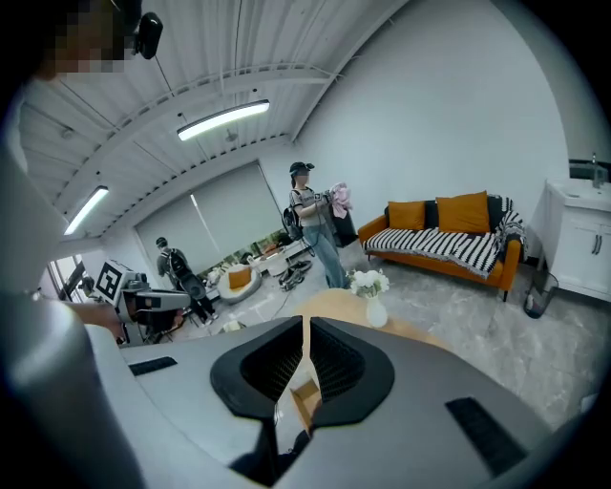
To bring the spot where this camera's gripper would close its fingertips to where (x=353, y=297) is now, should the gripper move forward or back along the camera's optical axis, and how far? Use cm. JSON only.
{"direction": "forward", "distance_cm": 79.2}

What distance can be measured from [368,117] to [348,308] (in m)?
2.213

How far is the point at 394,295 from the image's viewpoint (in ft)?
4.155

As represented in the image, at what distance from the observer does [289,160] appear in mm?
3150

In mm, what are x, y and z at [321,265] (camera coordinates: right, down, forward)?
(243, 340, 2557)

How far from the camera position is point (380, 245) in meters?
1.599

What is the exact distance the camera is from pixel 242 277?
2736 mm

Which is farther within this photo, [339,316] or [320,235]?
[320,235]

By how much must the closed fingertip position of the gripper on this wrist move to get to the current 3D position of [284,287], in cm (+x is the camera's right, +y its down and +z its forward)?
(-36.7, 58.2, 212.0)

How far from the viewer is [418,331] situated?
1.621 ft

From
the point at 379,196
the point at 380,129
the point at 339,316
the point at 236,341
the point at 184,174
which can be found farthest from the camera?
the point at 184,174

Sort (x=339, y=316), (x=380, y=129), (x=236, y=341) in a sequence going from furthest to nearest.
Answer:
(x=380, y=129), (x=339, y=316), (x=236, y=341)

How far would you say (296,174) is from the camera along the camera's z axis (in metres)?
1.446

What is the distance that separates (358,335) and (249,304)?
2609mm

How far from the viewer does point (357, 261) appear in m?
2.196

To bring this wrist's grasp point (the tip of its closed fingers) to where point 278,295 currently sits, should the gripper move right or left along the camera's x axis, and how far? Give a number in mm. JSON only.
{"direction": "left", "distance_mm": 457}

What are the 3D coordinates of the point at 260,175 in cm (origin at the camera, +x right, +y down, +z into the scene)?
(-111.8, -169.1, 311.0)

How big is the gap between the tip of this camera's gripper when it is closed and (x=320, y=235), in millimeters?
1441

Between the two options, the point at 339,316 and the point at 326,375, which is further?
the point at 339,316

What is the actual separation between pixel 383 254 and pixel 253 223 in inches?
109.61

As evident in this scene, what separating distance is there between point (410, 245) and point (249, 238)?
122.79 inches

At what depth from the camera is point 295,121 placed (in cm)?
249.3

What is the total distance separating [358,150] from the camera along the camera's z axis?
6.130 ft

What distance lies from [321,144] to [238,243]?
9.080 ft

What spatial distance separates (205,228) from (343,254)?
9.919 ft

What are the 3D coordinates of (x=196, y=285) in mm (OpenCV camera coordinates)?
(-1679, 574, 1828)

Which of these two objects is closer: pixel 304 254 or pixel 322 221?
pixel 322 221
